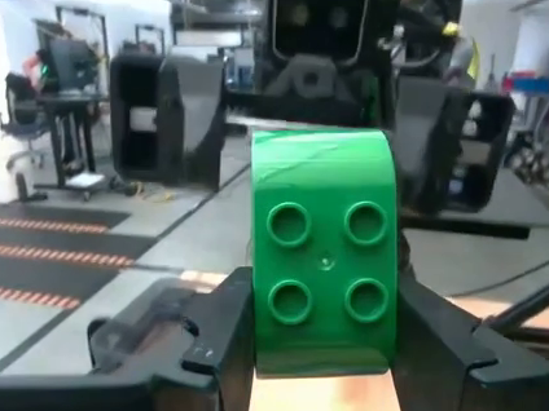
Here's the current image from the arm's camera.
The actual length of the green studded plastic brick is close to 5.5 cm.
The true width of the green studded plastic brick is 3.0 cm.
